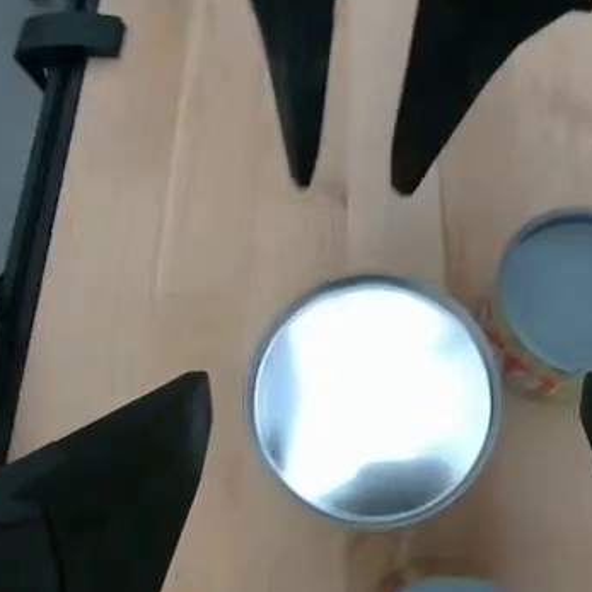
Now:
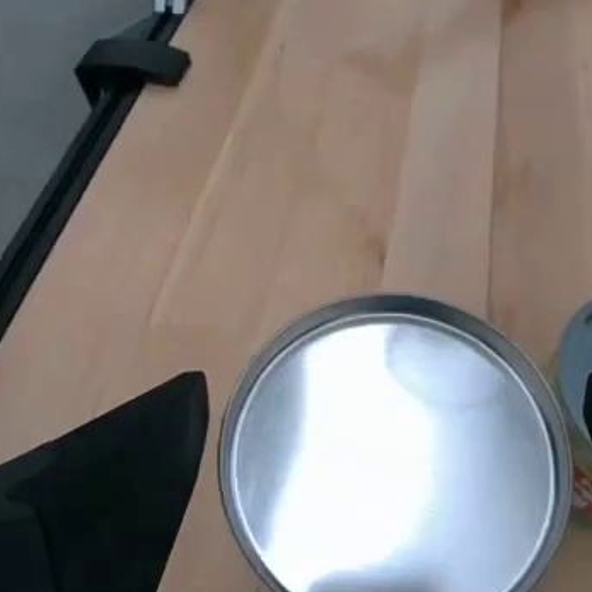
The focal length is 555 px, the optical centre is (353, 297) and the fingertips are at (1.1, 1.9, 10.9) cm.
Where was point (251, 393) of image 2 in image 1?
[261, 365]
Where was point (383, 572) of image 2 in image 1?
[379, 476]
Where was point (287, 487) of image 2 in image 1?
[296, 429]
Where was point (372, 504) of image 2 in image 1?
[366, 432]
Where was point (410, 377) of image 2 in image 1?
[379, 337]
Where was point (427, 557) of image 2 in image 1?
[408, 456]
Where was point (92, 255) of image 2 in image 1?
[88, 242]
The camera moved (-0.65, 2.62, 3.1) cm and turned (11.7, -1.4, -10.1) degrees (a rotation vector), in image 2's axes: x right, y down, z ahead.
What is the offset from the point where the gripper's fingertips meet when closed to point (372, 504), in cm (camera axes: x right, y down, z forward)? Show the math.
Match in image 1: (366, 432)
Lens distortion: small
With the camera's turn undone = (366, 432) rotated by (-11.7, 1.4, 10.1) degrees = (345, 561)
Parallax in y = 561 - 504 = 57 px
Pixels from centre = 561 - 297 = 264 px
Depth = (focal length * move down - pixels from centre * move ahead) / parallax = (555 * 2.62 - 264 * 3.1) / 57 = (1454.1 - 818.4) / 57 = 635.7 / 57 = 11.2 cm
Right of the camera = (x - centre x) * depth / focal length = (372 - 353) * 11.2 / 555 = 0.4 cm
Down from the camera = (y - centre y) * depth / focal length = (504 - 297) * 11.2 / 555 = 4.2 cm
Offset = (right, down, depth) - fingertips = (0.4, 4.2, 11.2) - (1.1, 1.9, 10.9) = (-0.7, 2.3, 0.3) cm
Between the fingers? no
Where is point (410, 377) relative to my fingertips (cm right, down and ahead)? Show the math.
Match in image 1: (379, 337)
Lens distortion: small
With the camera's turn undone = (379, 337) rotated by (-11.7, 1.4, 10.1) degrees = (376, 459)
Parallax in y = 459 - 377 = 82 px
Pixels from centre = 459 - 297 = 162 px
Depth = (focal length * move down - pixels from centre * move ahead) / parallax = (555 * 2.62 - 162 * 3.1) / 82 = (1454.1 - 502.2) / 82 = 951.9 / 82 = 11.6 cm
Right of the camera = (x - centre x) * depth / focal length = (410 - 353) * 11.6 / 555 = 1.2 cm
Down from the camera = (y - centre y) * depth / focal length = (377 - 297) * 11.6 / 555 = 1.7 cm
Offset = (right, down, depth) - fingertips = (1.2, 1.7, 11.6) - (1.1, 1.9, 10.9) = (0.1, -0.2, 0.7) cm
Between the fingers? maybe
